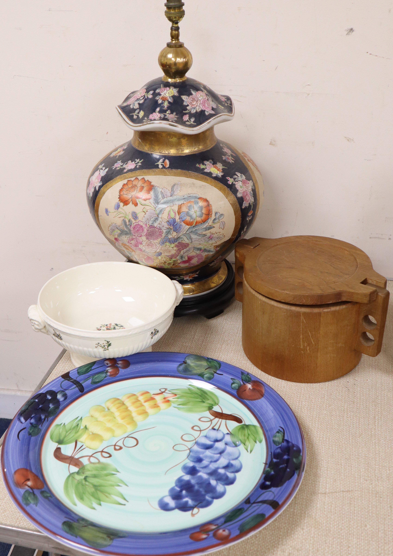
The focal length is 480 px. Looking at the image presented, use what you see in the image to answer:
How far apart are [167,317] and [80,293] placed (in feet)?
0.59

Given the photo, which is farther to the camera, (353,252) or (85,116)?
(85,116)

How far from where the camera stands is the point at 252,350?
71 centimetres

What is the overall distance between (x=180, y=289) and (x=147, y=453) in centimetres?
24

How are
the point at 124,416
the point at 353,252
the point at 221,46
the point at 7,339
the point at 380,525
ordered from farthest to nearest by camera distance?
1. the point at 7,339
2. the point at 221,46
3. the point at 353,252
4. the point at 124,416
5. the point at 380,525

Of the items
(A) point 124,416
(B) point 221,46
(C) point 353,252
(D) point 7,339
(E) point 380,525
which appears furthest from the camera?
(D) point 7,339

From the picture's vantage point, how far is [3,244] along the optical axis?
121cm

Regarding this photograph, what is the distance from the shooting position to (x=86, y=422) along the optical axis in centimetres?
59

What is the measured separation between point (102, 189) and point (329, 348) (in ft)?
1.33

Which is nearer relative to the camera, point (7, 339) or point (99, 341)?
point (99, 341)

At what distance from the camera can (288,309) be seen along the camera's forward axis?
2.05 feet

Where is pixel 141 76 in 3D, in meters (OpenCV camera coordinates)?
(-0.11, -0.40, 0.93)

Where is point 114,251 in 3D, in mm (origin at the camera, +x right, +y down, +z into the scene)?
(-201, -64, 1166)

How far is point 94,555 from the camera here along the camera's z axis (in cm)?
44

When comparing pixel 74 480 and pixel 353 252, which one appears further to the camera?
pixel 353 252

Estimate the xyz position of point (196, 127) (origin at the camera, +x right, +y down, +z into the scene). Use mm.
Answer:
(0, -210, 666)

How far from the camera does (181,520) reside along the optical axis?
0.48 m

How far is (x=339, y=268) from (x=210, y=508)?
0.37 metres

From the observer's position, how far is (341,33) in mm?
823

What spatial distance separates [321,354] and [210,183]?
0.29 m

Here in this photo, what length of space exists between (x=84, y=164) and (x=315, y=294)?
658 mm

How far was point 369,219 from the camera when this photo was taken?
965 mm

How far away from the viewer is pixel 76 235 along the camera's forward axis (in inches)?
45.8
